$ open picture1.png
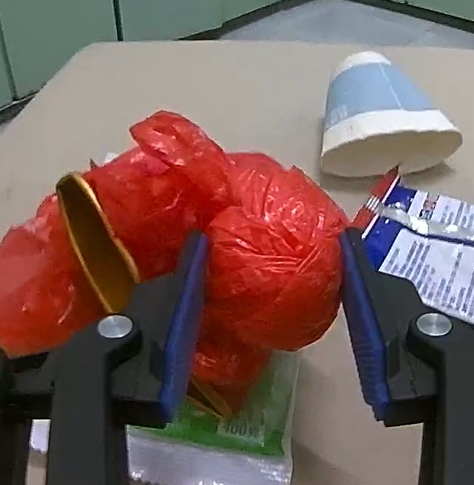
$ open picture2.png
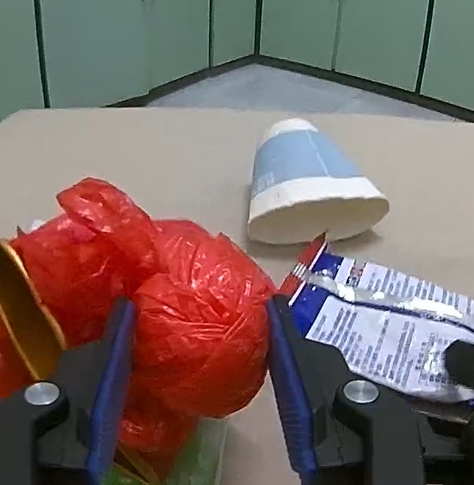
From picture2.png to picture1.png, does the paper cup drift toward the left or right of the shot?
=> right
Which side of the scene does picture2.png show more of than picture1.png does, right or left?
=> right
